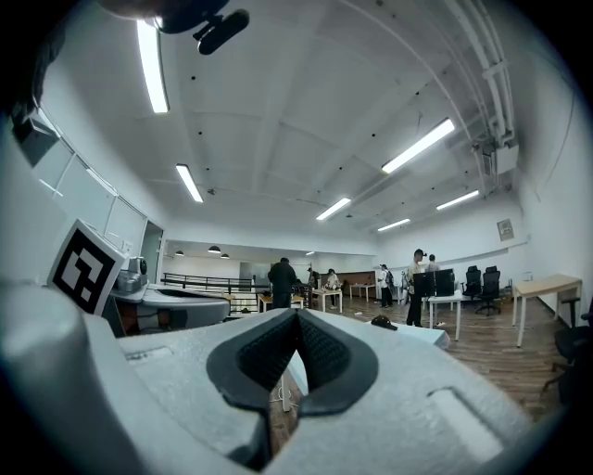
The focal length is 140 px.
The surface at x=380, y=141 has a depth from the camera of 202.6 cm.
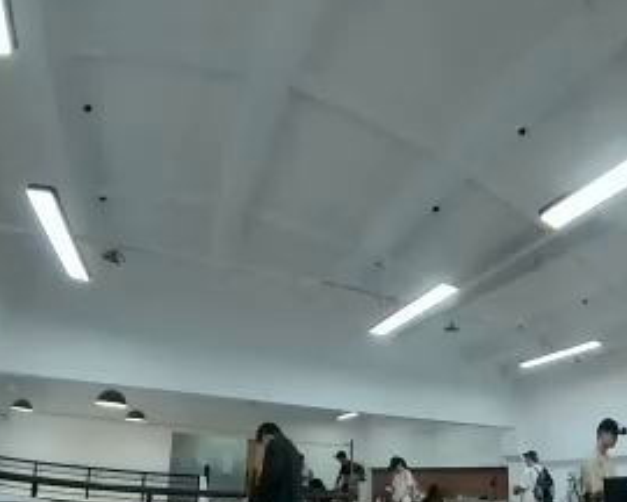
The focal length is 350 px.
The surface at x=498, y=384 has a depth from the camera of 546.4 cm.
